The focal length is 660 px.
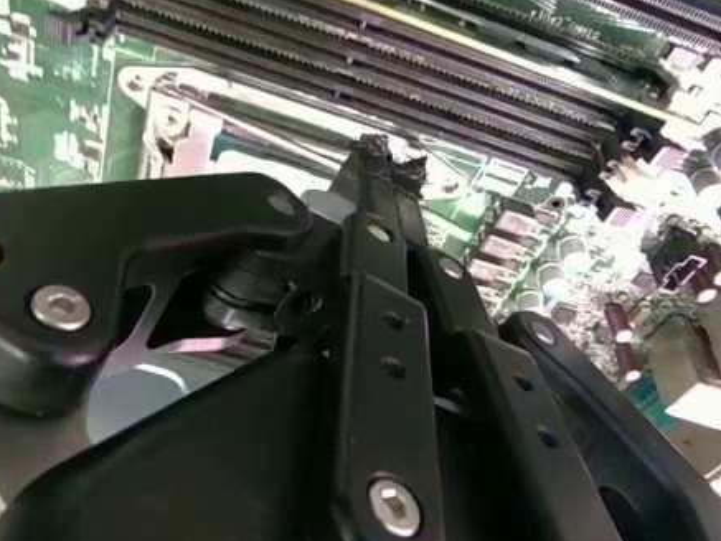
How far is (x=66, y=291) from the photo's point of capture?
0.072m

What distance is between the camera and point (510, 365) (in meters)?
0.096

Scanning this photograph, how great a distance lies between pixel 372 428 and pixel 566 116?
0.130m

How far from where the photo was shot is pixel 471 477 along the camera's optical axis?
0.083 meters

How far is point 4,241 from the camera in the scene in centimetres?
7.4

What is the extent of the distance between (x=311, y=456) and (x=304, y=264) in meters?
0.042

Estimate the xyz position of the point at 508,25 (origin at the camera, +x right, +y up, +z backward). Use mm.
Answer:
(36, 60, -159)

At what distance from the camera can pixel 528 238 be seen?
8.05 inches

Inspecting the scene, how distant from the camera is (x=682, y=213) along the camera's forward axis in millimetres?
196

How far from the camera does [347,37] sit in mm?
163

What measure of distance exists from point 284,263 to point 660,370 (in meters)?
0.163

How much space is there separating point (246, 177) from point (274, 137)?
0.230 ft

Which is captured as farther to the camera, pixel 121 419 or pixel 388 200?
pixel 121 419

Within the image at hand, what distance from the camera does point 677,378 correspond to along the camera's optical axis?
0.700 feet

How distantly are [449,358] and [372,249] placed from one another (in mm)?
22

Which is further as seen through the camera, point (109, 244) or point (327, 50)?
point (327, 50)

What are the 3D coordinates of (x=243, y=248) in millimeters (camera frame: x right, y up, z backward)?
(-19, 4, -103)

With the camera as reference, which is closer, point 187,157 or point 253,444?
point 253,444

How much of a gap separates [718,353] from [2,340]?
205mm

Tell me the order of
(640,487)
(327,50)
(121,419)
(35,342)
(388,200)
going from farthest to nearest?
1. (121,419)
2. (327,50)
3. (388,200)
4. (640,487)
5. (35,342)

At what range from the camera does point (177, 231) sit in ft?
0.298

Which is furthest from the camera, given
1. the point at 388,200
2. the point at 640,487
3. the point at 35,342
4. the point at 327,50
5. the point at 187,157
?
the point at 187,157

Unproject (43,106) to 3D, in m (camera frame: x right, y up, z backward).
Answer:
(-0.092, 0.048, -0.183)
